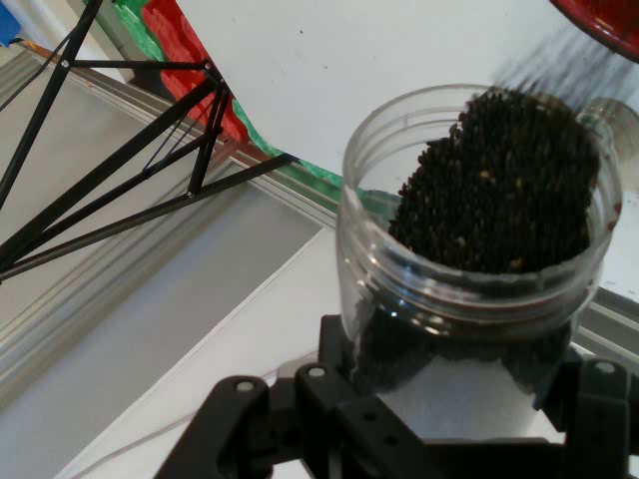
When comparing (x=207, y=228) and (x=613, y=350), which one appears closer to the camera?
(x=613, y=350)

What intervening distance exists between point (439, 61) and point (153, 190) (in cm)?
87.8

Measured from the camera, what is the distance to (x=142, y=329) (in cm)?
96.7

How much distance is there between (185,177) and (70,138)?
630mm

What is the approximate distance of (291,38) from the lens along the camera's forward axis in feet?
1.802

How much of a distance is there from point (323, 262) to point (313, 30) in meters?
0.455

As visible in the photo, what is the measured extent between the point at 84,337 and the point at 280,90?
588 mm

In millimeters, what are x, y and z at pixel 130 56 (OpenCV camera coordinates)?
(-396, -383, 1272)

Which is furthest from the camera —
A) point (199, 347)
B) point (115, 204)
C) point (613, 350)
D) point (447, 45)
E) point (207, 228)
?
point (115, 204)

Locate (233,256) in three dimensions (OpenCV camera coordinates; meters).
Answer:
(-0.146, 0.030, 1.010)

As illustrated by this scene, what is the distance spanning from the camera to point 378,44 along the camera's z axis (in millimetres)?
450

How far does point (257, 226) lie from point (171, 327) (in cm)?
22.6

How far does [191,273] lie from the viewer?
102.1 centimetres

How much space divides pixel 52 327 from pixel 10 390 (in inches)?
4.51

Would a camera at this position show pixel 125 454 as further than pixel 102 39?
No

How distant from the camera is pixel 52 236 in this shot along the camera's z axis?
2.829 ft

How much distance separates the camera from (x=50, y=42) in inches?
71.55

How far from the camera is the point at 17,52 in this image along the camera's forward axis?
7.950 ft

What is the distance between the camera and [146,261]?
108.0cm

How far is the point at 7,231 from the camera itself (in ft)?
4.554

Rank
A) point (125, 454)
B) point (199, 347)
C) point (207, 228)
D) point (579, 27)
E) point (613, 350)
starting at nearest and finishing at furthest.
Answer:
point (579, 27) → point (613, 350) → point (125, 454) → point (199, 347) → point (207, 228)

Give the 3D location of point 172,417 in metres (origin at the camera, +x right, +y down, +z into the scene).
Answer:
(-0.199, 0.241, 0.818)

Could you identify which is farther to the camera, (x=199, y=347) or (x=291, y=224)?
(x=291, y=224)
